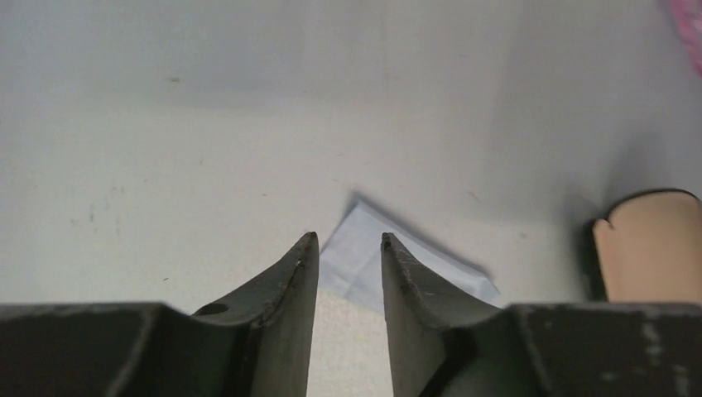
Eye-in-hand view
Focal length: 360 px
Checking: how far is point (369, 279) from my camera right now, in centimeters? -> I'd say 25.4 centimeters.
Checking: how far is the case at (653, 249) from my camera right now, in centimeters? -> I'd say 31.8 centimeters.
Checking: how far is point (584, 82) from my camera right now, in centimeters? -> I'd say 26.0 centimeters.
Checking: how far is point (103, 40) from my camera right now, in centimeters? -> I'd say 18.0 centimeters.
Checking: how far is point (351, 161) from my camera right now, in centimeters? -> I'd say 22.9 centimeters.
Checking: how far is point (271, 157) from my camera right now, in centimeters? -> I'd say 21.6 centimeters.
